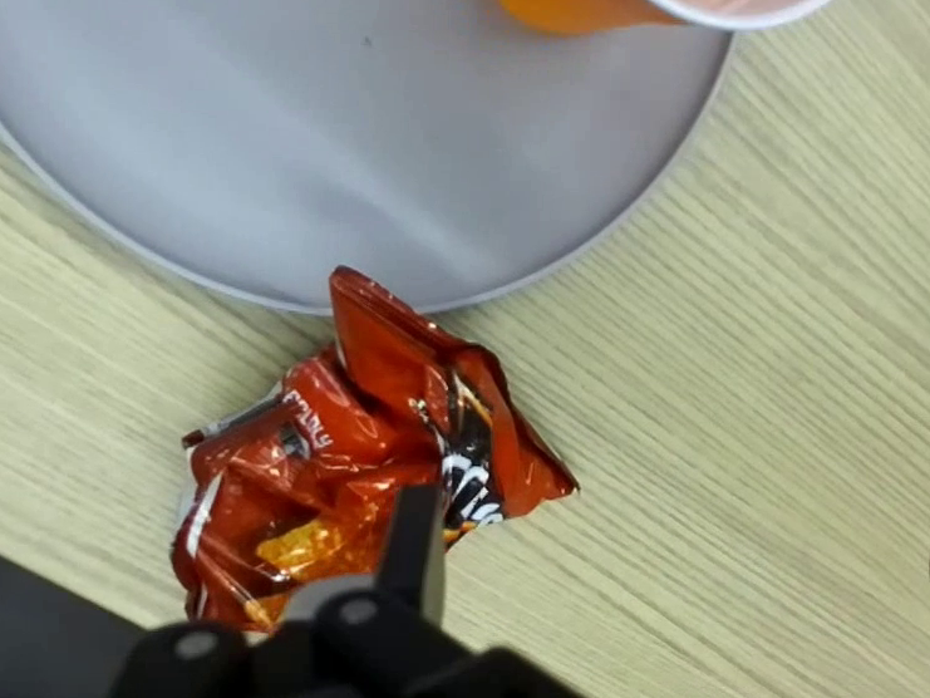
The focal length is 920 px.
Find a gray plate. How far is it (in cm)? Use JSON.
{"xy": [208, 121], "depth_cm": 29.2}
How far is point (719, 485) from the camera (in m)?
0.38
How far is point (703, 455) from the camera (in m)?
0.37
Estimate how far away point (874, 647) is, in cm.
41.7
